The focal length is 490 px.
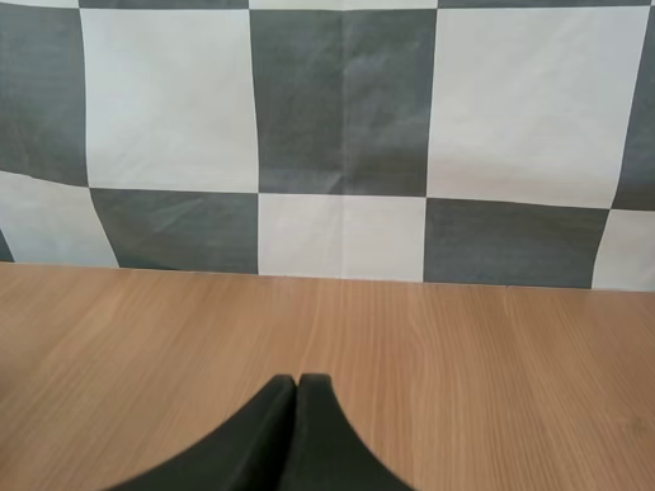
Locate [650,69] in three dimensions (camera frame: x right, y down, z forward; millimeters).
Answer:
(249, -137, 367)

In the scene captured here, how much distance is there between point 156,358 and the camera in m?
0.367

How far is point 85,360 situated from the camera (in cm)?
36.6

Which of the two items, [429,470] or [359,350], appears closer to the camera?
[429,470]

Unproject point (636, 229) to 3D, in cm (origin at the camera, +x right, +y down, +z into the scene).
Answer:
(26.9, -1.5, 41.1)

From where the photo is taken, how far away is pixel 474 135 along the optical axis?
41.5 centimetres

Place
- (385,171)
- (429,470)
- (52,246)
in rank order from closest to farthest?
(429,470) < (385,171) < (52,246)

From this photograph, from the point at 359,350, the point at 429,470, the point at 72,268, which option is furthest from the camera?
the point at 72,268

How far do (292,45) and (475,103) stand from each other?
16.2cm

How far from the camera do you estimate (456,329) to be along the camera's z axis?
0.392 m

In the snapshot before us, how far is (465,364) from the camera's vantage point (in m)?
0.352

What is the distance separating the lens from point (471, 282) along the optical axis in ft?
1.496

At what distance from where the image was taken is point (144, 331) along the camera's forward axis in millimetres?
398

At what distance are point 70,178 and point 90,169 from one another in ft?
0.080

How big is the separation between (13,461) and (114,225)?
250 millimetres

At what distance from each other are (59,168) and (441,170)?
0.358 metres

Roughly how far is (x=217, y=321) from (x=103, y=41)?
0.269 m

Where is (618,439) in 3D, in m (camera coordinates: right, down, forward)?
(0.178, 0.119, 0.285)

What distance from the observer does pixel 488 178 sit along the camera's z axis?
1.394ft

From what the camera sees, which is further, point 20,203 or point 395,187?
point 20,203

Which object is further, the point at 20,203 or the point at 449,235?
the point at 20,203

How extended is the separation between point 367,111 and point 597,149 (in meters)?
0.195

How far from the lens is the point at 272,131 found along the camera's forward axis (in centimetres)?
45.0
